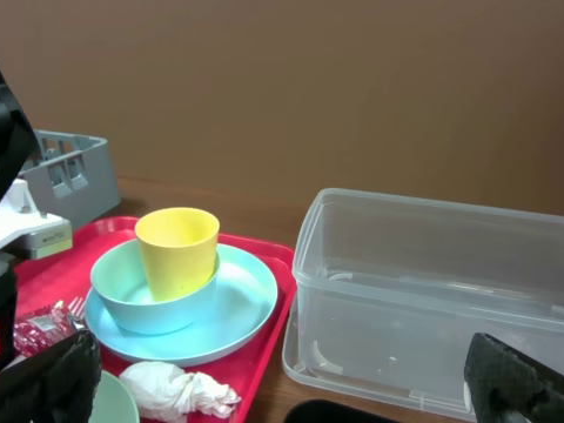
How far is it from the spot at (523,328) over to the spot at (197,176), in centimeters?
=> 55.0 centimetres
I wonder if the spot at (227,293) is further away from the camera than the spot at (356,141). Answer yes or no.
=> no
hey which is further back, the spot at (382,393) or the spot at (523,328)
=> the spot at (382,393)
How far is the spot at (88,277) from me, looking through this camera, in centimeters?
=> 42.8 centimetres
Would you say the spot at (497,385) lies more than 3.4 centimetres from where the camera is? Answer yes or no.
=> yes
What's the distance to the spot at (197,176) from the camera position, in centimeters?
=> 68.1 centimetres
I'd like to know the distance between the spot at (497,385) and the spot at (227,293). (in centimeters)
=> 34.6 centimetres
